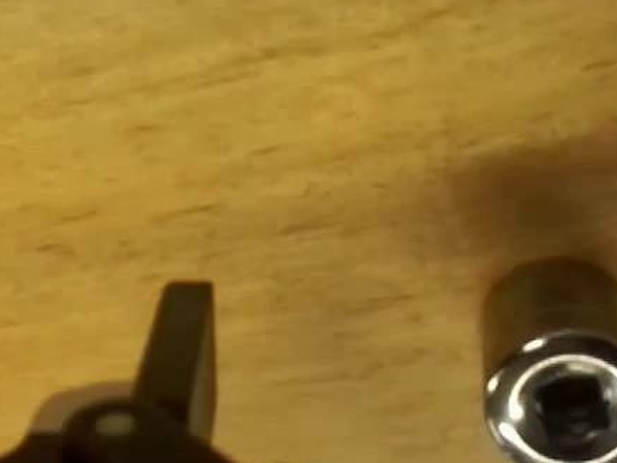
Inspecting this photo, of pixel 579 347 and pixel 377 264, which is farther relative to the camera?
pixel 377 264

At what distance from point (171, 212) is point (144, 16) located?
0.036 m

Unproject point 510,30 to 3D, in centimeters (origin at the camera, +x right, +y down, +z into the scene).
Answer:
(3.3, -3.3, 17.0)

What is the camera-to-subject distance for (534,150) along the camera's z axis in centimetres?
17.7

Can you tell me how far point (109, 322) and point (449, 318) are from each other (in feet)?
0.215

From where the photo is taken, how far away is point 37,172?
0.628ft

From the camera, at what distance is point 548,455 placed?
16.3 cm

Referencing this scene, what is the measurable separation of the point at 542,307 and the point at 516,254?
17 millimetres

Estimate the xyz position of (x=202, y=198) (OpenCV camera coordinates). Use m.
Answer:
(-0.019, -0.006, 0.189)

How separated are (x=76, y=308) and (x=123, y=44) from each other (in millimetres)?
54

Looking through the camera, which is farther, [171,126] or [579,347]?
[171,126]

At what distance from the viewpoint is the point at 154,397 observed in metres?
0.123

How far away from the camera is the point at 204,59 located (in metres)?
0.179

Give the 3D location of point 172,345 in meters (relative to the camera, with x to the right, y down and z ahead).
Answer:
(-0.018, 0.015, 0.135)

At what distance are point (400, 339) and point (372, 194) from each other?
29 millimetres

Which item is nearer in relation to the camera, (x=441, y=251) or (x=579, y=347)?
(x=579, y=347)

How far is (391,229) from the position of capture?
0.610 feet

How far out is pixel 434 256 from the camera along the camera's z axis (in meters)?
0.187

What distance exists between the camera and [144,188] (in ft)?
0.623

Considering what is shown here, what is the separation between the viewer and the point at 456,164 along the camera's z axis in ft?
0.589
